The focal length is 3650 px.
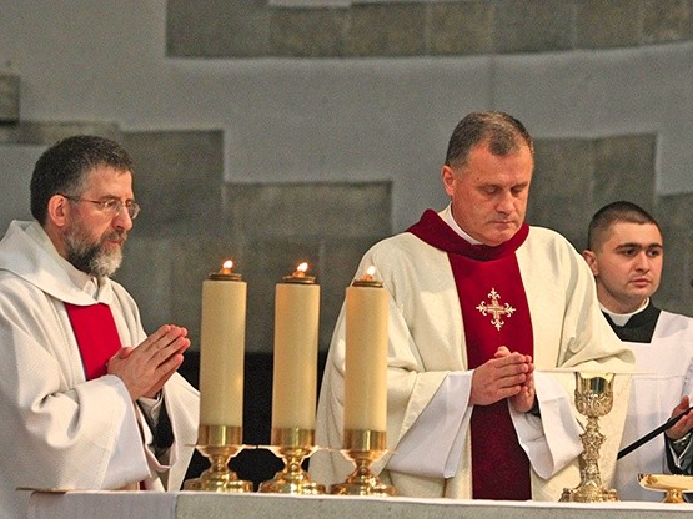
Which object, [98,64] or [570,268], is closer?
[570,268]

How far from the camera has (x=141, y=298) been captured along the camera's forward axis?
16.6 m

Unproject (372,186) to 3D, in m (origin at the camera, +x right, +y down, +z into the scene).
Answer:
(0.12, -0.34, 16.91)

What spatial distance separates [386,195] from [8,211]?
5.76 ft

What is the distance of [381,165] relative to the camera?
1694cm

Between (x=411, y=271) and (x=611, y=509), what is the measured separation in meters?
3.80

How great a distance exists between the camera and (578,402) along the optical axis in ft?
32.4

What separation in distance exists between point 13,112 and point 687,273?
3163mm

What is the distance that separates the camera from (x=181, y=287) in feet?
54.8

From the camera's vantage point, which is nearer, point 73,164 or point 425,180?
point 73,164

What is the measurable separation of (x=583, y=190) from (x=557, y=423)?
5669 mm

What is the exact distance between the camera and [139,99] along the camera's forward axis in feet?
55.7

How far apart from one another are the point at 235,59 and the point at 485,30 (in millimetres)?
1180

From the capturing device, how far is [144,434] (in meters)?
10.9

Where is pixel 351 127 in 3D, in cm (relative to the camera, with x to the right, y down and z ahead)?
(2, -61, 1698)

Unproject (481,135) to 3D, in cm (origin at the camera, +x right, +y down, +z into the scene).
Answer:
(42, -39, 1149)

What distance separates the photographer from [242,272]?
16735mm

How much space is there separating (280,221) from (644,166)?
173 centimetres

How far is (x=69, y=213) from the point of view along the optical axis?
11.4m

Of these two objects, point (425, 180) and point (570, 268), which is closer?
point (570, 268)

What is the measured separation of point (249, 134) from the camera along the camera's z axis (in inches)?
670
